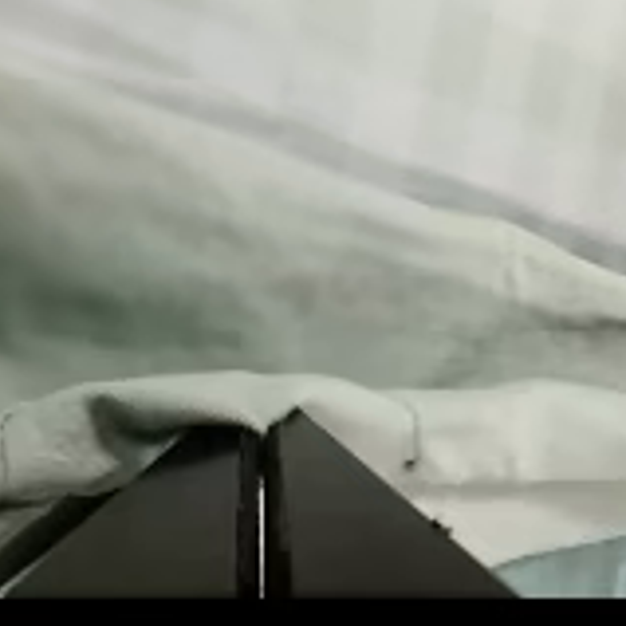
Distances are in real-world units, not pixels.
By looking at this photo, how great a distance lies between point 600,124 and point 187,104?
26.9 cm

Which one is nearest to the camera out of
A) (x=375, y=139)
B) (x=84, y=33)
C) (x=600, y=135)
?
(x=84, y=33)

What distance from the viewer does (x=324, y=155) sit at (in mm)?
328

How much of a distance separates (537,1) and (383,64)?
0.337ft

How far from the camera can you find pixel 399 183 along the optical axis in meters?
0.363

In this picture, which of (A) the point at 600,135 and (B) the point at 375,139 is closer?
(B) the point at 375,139

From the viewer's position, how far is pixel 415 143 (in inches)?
14.45

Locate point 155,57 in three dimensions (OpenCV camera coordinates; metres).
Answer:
(-0.045, -0.073, 0.267)

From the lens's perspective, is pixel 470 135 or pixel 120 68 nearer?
pixel 120 68

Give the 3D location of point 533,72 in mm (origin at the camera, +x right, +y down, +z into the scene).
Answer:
(97, -106, 417)

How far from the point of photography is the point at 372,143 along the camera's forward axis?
34.7 centimetres

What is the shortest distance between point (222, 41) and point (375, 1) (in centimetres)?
7.5

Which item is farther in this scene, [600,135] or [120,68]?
[600,135]

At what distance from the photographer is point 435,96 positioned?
14.60 inches

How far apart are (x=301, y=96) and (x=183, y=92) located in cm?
5.2

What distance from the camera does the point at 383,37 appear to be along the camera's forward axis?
1.117 feet

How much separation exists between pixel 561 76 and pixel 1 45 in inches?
11.09

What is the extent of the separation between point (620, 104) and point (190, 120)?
0.938 ft

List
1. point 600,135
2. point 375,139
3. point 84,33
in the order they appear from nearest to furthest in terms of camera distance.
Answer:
1. point 84,33
2. point 375,139
3. point 600,135

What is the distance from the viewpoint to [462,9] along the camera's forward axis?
0.369 metres

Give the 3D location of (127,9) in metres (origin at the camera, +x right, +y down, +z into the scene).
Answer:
(-0.051, -0.084, 0.257)

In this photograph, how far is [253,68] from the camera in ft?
0.973

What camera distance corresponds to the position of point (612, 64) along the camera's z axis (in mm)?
467
